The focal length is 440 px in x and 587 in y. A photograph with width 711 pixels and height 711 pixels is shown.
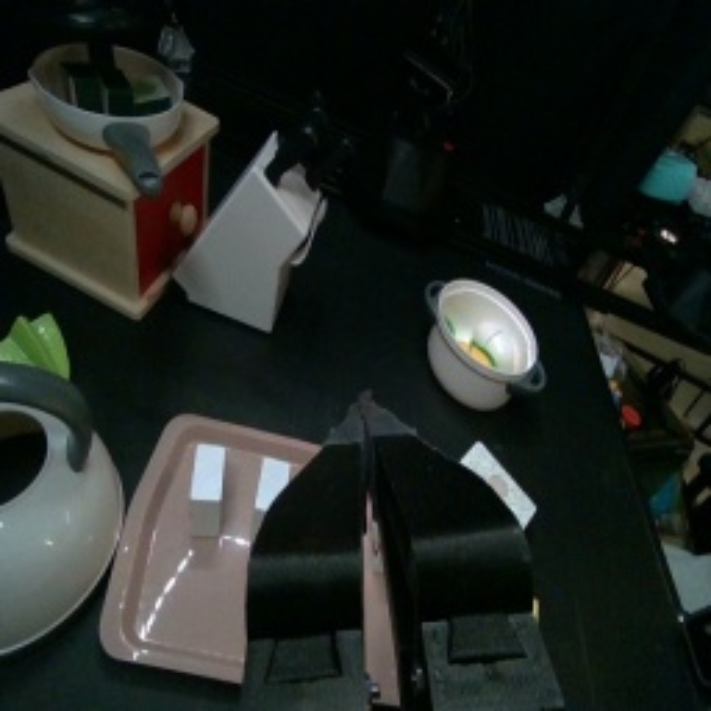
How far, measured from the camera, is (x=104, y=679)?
0.288 metres

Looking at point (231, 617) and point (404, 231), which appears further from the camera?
point (404, 231)

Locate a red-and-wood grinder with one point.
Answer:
(98, 170)

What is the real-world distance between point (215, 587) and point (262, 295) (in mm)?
239

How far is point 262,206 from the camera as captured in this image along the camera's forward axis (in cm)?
43.9

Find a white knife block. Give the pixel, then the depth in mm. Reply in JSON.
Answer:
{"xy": [251, 237], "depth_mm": 456}

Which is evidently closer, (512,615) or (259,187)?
(512,615)

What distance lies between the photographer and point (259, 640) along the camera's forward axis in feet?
0.232

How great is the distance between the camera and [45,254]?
47.4 cm

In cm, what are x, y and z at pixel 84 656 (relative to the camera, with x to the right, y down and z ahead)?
(-18.4, 15.2, 29.2)

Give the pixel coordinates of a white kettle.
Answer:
(43,515)

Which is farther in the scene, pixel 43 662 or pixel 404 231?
pixel 404 231

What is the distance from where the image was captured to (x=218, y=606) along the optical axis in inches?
12.98

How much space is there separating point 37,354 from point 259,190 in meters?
0.224

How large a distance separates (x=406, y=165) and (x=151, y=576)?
556 mm

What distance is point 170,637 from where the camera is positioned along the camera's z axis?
12.20 inches

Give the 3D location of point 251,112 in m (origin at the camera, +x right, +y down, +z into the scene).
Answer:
(-0.195, -0.341, 0.799)

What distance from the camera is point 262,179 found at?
0.428 m

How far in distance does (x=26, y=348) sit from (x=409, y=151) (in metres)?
0.535

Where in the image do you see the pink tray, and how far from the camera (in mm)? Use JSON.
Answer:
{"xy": [181, 542], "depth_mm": 348}

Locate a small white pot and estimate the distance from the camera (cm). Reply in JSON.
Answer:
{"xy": [479, 337], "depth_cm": 59.2}

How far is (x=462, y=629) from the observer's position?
72 millimetres
